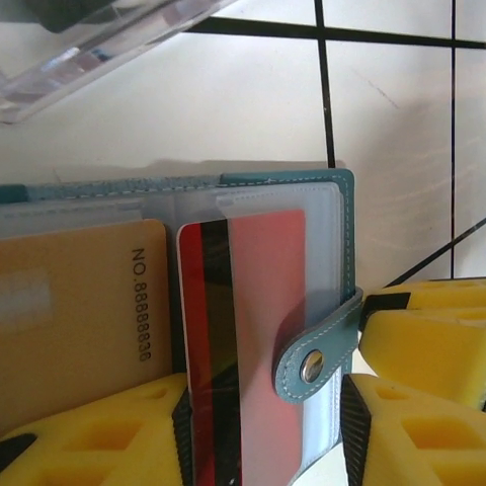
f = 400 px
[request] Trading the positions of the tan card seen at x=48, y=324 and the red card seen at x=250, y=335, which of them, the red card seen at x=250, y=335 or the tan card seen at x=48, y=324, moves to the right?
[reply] the tan card
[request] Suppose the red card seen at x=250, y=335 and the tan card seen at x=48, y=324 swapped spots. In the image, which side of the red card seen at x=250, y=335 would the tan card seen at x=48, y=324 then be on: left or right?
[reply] right
